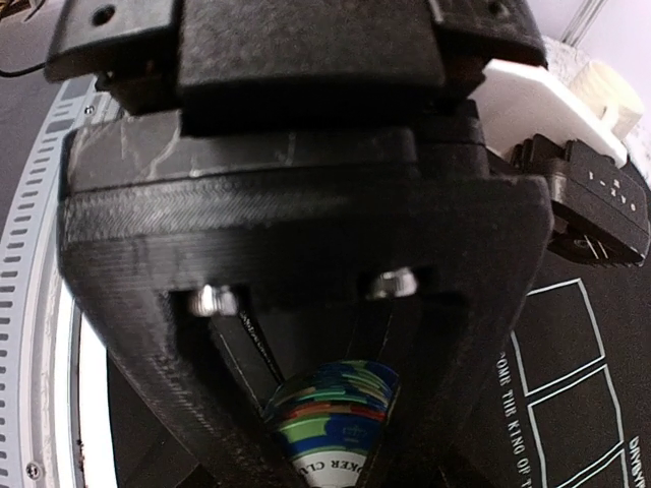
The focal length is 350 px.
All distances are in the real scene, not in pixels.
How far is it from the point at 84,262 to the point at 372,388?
68 mm

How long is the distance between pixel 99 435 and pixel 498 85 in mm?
228

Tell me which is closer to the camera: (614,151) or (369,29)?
(369,29)

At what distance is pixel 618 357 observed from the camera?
0.21m

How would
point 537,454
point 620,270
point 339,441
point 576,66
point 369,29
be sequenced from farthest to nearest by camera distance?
point 576,66
point 620,270
point 537,454
point 339,441
point 369,29

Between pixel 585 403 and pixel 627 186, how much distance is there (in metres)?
0.21

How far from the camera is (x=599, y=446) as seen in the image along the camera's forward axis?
0.569 feet

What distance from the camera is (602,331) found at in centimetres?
21.9

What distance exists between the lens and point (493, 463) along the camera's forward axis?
0.17 m

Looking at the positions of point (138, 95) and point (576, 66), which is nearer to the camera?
point (138, 95)

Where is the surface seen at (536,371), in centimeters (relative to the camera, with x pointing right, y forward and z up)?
(14.3, 19.7, -8.8)

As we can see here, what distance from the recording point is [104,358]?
160 millimetres

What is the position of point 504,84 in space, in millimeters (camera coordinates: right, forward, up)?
(40, 67, 36)

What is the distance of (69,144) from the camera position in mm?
32

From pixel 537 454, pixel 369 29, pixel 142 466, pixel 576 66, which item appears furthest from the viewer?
pixel 576 66

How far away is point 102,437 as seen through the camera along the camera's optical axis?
0.14 m

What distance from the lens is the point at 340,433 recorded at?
6.3 cm

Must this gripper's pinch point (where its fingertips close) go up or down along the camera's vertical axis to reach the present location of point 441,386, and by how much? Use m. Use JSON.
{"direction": "up", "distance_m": 0.031}

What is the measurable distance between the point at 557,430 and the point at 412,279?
239 millimetres

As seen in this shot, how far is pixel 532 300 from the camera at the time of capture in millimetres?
222

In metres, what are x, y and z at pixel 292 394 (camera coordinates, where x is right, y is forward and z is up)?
(-0.008, 0.075, -0.035)

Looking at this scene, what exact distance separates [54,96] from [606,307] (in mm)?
545

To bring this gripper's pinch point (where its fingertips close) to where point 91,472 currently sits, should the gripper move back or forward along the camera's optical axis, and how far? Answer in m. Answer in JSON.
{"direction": "forward", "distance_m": 0.036}

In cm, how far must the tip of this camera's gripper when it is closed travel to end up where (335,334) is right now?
9.7

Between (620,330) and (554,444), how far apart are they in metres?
0.13

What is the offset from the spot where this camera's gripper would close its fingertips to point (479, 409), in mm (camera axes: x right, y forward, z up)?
(92, 88, -50)

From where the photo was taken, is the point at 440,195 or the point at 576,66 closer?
the point at 440,195
